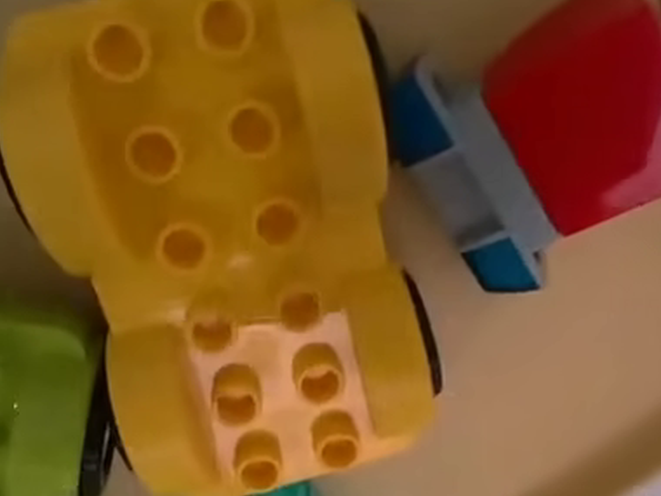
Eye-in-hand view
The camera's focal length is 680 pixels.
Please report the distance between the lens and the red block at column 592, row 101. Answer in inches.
Approximately 4.5 in.

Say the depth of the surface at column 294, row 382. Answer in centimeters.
The surface at column 294, row 382 sits about 12.6 cm away.

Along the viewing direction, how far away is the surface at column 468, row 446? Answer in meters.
Depth: 0.164 m.

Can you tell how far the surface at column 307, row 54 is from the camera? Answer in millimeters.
Looks like 103 mm.

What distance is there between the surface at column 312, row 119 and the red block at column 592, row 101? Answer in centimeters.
4.9 cm

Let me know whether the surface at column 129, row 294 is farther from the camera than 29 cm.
No.

